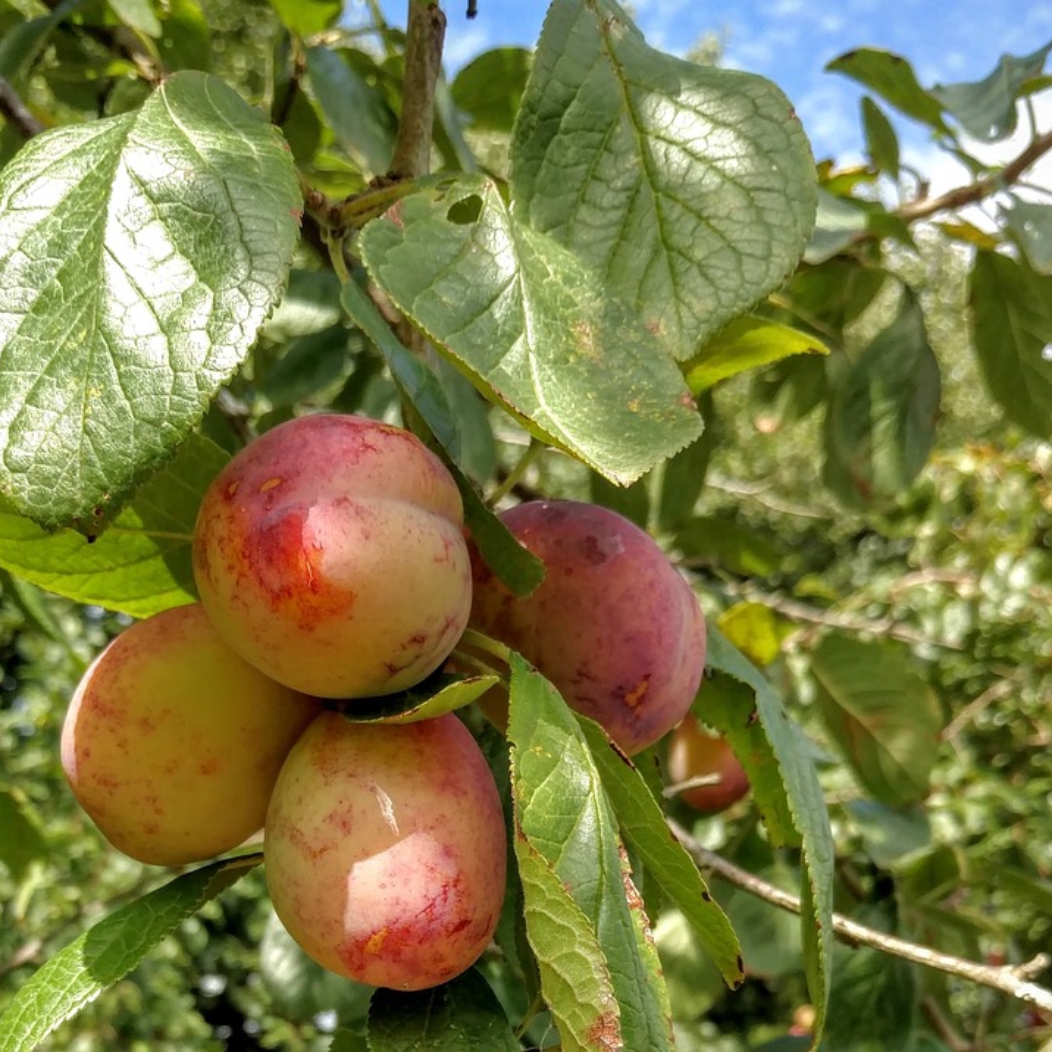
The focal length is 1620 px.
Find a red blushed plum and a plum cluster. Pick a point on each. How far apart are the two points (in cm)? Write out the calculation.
Red blushed plum: pixel (334, 557), depth ≈ 24.4 cm
Plum cluster: pixel (334, 635), depth ≈ 24.5 cm
Offset across the image ≈ 1.2 cm
Depth offset = 24.5 − 24.4 = 0.1 cm
Straight-line distance = √(offset across the image² + depth offset²) = √(1.2² + 0.1²) = 1.2 cm
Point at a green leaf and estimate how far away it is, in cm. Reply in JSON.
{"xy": [109, 296], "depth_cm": 23.0}
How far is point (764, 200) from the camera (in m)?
0.270
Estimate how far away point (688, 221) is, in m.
0.271
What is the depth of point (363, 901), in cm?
24.9
